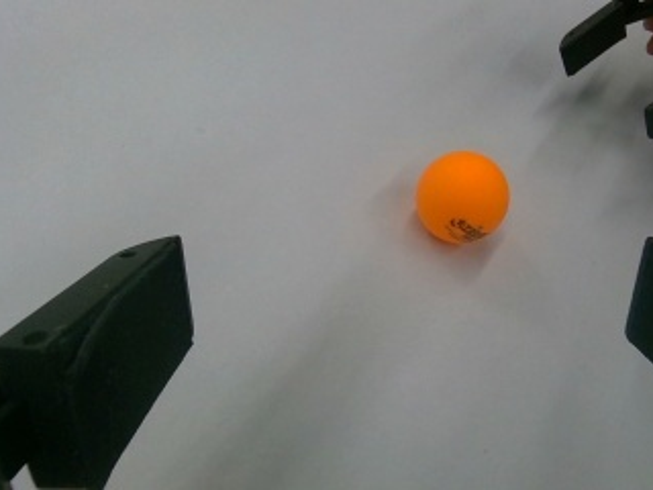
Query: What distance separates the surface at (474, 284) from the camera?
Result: Roughly 19.2 cm
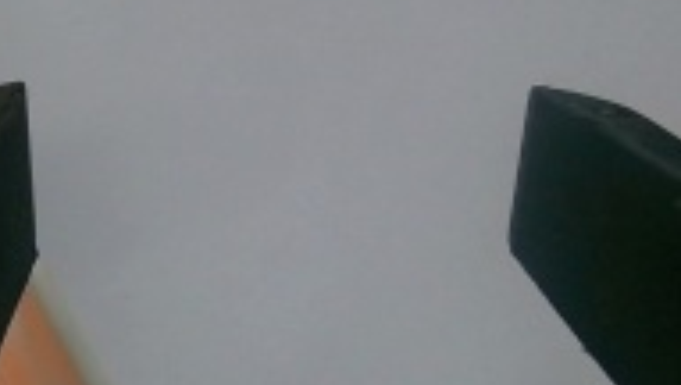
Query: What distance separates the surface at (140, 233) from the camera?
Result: Roughly 23.5 cm
